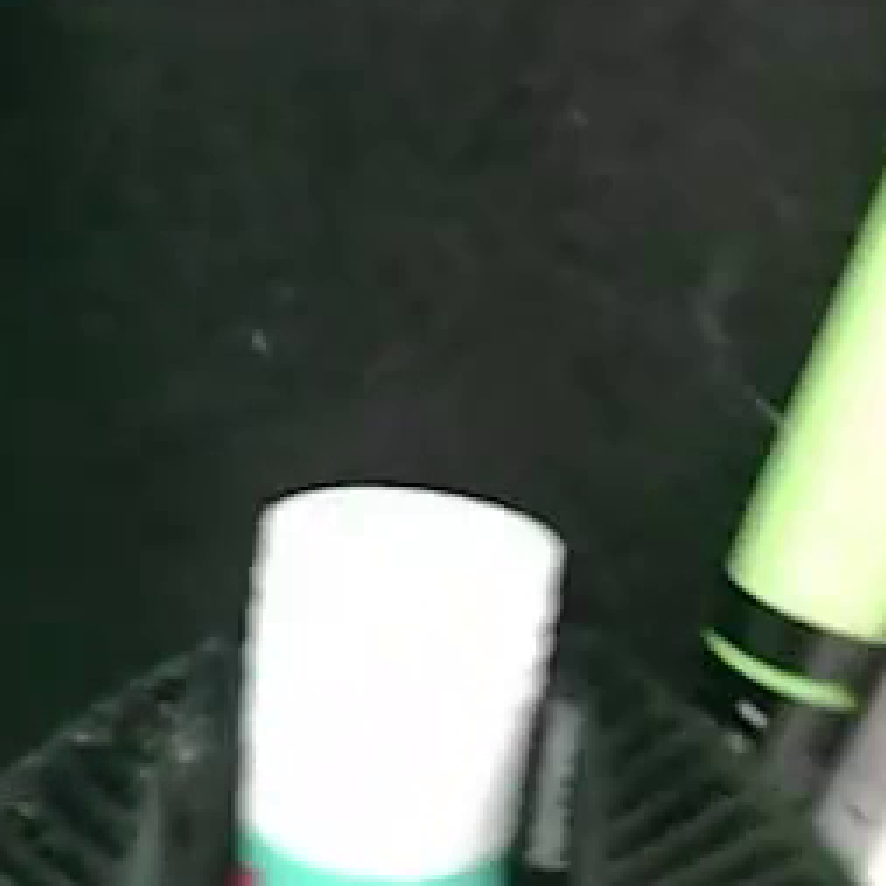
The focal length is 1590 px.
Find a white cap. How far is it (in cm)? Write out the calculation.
Position in the image: (400, 600)
Endpoints: (371, 877), (416, 491)
Span in the image = √((416 - 371)² + (877 - 491)²) = 389 px
Real span ≈ 2.9 cm
Distance from the camera = focal length × real span / span in the image = 1590 × 2.9 / 389 = 11.9 cm
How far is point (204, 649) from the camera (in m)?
0.129
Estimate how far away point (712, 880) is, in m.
0.103
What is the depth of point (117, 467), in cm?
12.6
